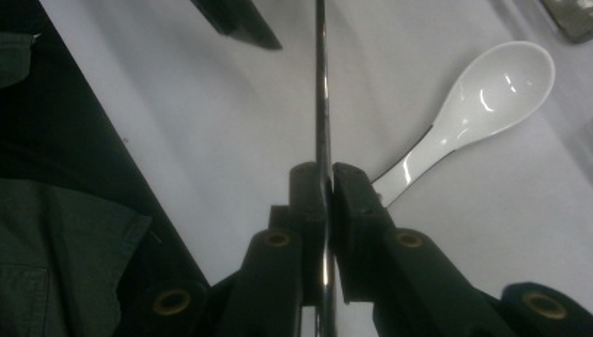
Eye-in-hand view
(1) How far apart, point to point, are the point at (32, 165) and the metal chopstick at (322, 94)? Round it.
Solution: around 0.22 meters
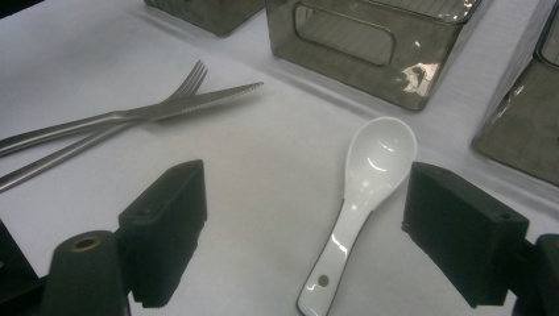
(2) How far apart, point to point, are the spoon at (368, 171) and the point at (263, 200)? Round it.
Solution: around 0.07 meters
